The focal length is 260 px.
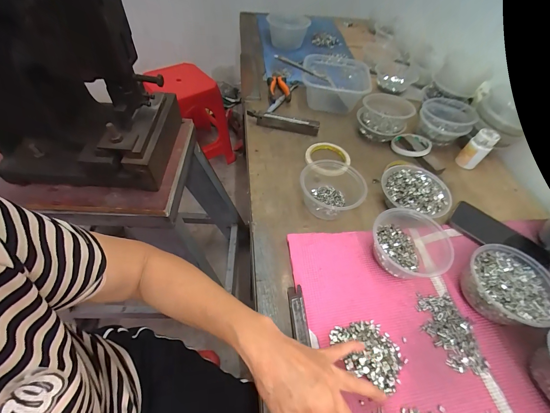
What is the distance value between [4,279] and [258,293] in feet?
0.911

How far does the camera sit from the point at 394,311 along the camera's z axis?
1.248 feet

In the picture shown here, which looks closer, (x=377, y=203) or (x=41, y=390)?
(x=41, y=390)

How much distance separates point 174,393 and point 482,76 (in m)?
0.950

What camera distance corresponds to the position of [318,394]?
0.827ft

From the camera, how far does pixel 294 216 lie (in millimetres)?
485

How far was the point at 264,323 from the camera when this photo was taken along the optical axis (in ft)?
0.967

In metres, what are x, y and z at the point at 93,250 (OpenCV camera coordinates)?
(-0.187, 0.045, 0.269)

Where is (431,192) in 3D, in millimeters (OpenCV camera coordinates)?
(275, -25, 459)

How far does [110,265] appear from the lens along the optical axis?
11.31 inches

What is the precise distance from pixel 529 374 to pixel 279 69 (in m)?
0.835

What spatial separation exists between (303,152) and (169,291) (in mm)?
394

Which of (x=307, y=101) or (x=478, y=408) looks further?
(x=307, y=101)

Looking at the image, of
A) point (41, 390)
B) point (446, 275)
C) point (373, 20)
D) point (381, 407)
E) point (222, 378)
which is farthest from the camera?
point (373, 20)

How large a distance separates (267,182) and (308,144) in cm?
14.9

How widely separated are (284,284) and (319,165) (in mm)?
224

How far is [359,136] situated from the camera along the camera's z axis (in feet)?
2.106

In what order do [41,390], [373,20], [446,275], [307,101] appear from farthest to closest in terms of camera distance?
[373,20], [307,101], [446,275], [41,390]

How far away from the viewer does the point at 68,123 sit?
20.24 inches

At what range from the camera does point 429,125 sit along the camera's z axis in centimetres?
61.4

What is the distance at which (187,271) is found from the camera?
344mm

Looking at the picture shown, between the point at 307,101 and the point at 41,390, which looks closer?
the point at 41,390

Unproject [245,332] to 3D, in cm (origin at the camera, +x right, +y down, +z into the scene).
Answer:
(-3.2, 13.7, 28.5)
